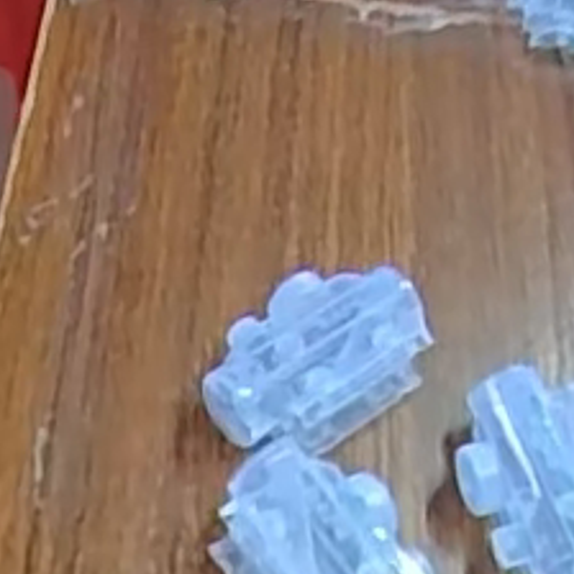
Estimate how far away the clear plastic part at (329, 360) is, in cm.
44.1
